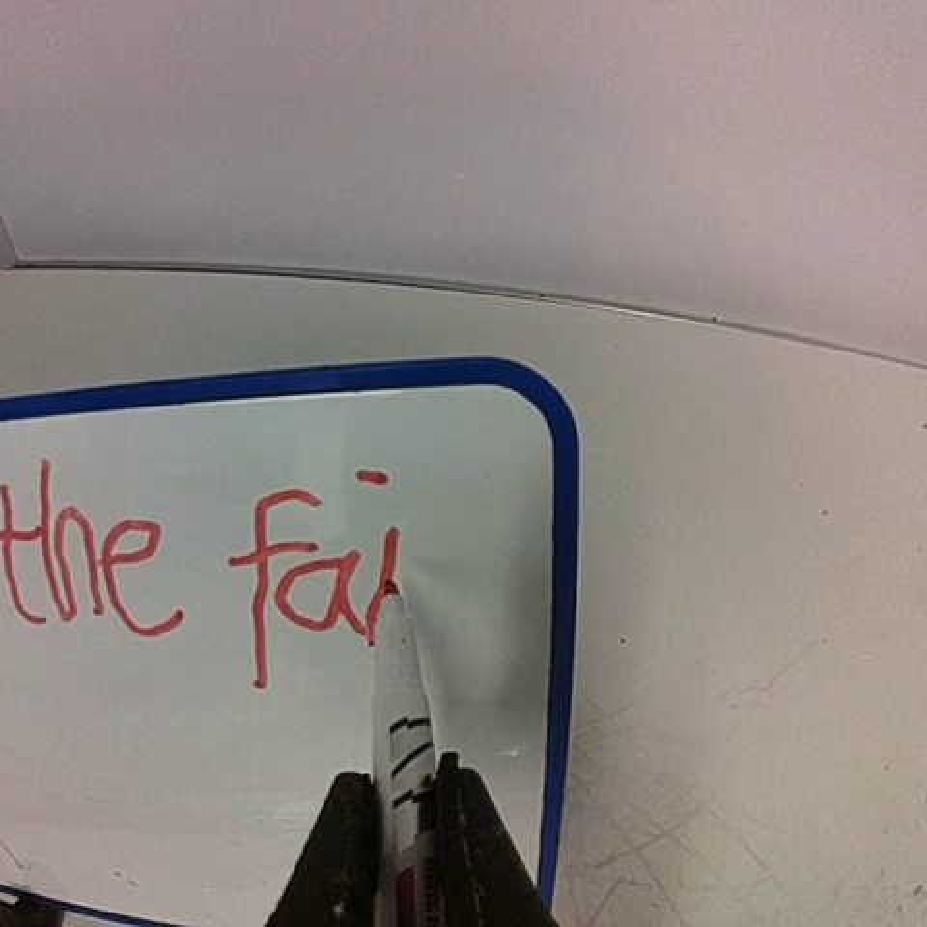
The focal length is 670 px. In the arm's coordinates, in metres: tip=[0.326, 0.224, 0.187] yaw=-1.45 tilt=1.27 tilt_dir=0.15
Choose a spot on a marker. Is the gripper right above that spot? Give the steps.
Marker: at (406, 761)
Spot straight below the gripper: (417, 801)
Gap right in the picture ~ -0.001 m
Gap up in the picture ~ 0.002 m
Picture right, in the arm's axes = (cos(yaw), sin(yaw)) = (cos(-1.45), sin(-1.45)) = (0.121, -0.993)
Picture up, in the arm's axes = (-sin(yaw), cos(yaw)) = (0.993, 0.121)
Move = gap right * picture right + gap up * picture up = -0.001 * (0.121, -0.993) + 0.002 * (0.993, 0.121) = (0.002, 0.001) m
New position = tip + move = (0.326, 0.224) + (0.002, 0.001) = (0.328, 0.225) m
Distance to move = sqrt(0.002**2 + 0.001**2) = 0.002 m
Lined up (within 0.02 m)? 0.002 < 0.02, so yes
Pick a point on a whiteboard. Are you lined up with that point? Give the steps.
Whiteboard: at (84, 603)
Spot straight below the gripper: (417, 801)
Gap right in the picture ~ -0.094 m
Gap up in the picture ~ 0.063 m
Picture right, in the arm's axes = (cos(yaw), sin(yaw)) = (cos(-1.45), sin(-1.45)) = (0.121, -0.993)
Picture up, in the arm's axes = (-sin(yaw), cos(yaw)) = (0.993, 0.121)
Move = gap right * picture right + gap up * picture up = -0.094 * (0.121, -0.993) + 0.063 * (0.993, 0.121) = (0.051, 0.101) m
New position = tip + move = (0.326, 0.224) + (0.051, 0.101) = (0.377, 0.325) m
Distance to move = sqrt(0.051**2 + 0.101**2) = 0.113 m
Lined up (within 0.02 m)? 0.113 >= 0.02, so no
